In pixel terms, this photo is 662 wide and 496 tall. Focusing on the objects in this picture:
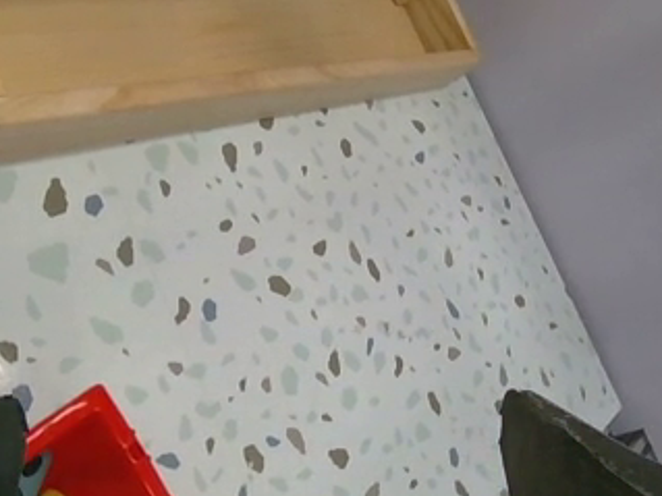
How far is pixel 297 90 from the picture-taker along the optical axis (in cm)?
61.5

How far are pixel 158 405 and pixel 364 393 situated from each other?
0.184 m

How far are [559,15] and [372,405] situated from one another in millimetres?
490

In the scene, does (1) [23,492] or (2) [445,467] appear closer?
(1) [23,492]

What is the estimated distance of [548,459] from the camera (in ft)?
0.394

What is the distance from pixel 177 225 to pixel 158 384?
112 mm

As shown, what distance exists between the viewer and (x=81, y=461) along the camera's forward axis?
37.6cm

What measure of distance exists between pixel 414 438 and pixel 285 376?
0.136 meters

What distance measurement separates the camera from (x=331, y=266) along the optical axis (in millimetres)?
635

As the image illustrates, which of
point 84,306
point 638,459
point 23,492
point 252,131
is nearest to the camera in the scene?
point 638,459

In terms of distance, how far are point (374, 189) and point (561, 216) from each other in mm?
292

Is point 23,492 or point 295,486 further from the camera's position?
point 295,486

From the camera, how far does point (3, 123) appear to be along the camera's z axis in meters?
0.407

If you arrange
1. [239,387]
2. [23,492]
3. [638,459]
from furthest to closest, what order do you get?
[239,387] > [23,492] > [638,459]

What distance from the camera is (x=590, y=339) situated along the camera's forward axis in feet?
2.988

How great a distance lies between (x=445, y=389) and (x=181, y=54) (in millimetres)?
344

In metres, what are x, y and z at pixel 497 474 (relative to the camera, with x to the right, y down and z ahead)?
(0.142, 0.194, 0.691)

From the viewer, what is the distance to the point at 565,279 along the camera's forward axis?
922 mm

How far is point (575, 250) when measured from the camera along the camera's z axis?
2.979ft

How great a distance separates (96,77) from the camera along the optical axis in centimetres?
52.6

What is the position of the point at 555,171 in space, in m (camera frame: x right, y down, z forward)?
(0.247, -0.084, 0.902)

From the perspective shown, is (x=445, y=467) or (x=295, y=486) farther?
(x=445, y=467)

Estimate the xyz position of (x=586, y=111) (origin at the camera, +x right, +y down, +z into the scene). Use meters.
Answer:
(0.270, -0.145, 0.867)
